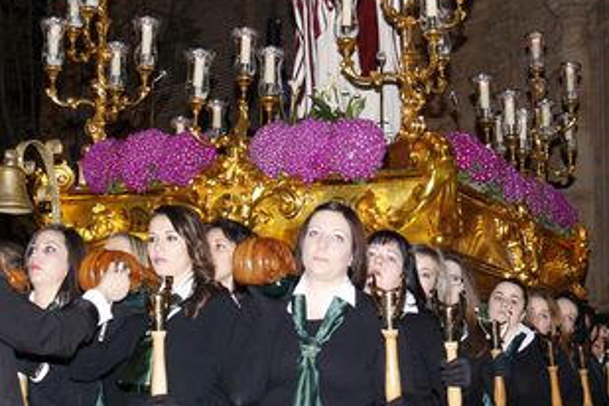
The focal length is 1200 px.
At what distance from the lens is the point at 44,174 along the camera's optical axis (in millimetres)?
9439

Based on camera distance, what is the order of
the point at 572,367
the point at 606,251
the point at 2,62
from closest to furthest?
the point at 572,367, the point at 606,251, the point at 2,62

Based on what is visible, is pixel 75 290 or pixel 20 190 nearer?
pixel 75 290

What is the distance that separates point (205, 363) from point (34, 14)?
1759 centimetres

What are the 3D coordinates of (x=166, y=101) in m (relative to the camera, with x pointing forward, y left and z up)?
(21.86, 2.51, 1.85)

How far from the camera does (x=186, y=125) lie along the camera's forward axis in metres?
10.1

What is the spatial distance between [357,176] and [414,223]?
495 millimetres

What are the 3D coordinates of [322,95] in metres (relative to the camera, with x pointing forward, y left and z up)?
(9.76, -0.14, 0.88)

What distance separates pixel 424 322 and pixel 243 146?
3462mm

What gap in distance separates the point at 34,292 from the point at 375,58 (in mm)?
4926

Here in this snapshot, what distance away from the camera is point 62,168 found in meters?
9.29

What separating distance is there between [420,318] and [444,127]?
12795 millimetres

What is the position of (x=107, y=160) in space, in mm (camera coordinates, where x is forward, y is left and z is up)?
(9117, 1488, 322)

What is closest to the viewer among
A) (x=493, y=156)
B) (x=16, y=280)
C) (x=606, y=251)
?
(x=16, y=280)

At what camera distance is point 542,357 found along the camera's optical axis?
6921 millimetres

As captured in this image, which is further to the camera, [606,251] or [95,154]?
[606,251]

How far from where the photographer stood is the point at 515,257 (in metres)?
9.35

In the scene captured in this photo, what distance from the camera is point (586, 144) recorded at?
1553 cm

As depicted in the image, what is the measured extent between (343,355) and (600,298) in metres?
11.2

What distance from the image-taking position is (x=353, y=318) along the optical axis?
15.2 ft

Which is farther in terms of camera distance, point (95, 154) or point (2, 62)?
point (2, 62)

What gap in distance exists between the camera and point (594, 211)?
50.2ft

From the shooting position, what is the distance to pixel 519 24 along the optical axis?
53.9 ft
